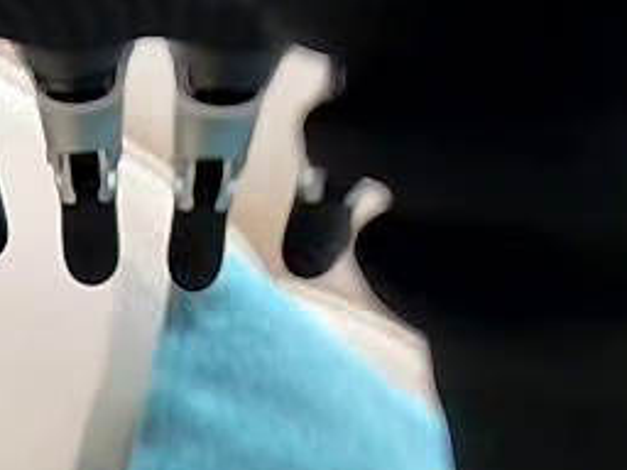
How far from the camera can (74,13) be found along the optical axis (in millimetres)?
90

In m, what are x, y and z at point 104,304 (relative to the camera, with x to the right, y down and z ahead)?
(-0.078, 0.025, 0.280)

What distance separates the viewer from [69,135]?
15.6 cm

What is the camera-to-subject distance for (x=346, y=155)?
6.9 centimetres

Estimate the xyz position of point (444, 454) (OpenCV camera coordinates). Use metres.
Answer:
(0.052, 0.086, 0.302)

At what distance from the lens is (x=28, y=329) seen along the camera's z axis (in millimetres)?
257

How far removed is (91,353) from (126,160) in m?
0.079

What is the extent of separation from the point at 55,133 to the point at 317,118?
101mm

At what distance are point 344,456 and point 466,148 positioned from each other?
0.239 metres

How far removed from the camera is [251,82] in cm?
13.5

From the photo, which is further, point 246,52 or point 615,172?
point 246,52

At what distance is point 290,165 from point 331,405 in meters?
0.117

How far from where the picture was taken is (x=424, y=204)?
6.5cm

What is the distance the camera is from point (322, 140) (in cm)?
7.1

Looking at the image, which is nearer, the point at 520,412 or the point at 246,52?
the point at 520,412

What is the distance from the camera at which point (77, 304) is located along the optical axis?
27.2 centimetres

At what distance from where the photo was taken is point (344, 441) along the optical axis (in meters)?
0.284

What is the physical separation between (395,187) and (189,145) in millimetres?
99

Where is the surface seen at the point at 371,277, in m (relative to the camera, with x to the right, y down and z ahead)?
(0.005, 0.004, 0.072)
